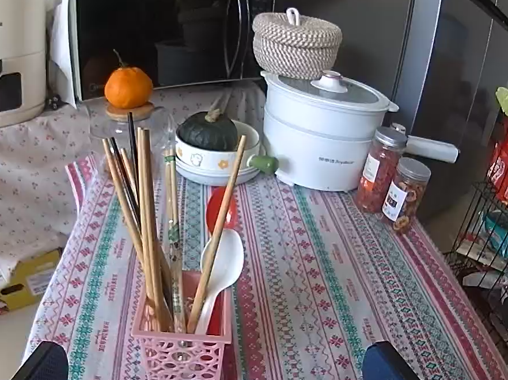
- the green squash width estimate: 10.1 cm
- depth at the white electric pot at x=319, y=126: 53.9 cm
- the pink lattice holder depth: 29.2 cm
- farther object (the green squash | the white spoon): The green squash
